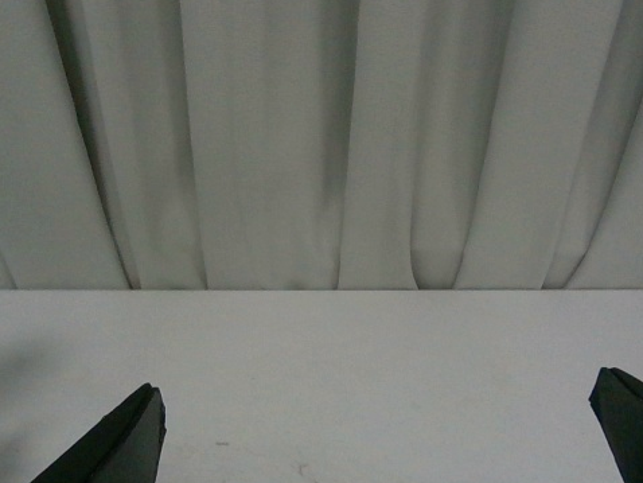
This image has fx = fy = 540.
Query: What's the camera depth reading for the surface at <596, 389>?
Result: 9.9 cm
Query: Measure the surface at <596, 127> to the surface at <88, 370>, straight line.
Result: 51.6 cm
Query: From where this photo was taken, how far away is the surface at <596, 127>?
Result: 49.2 cm
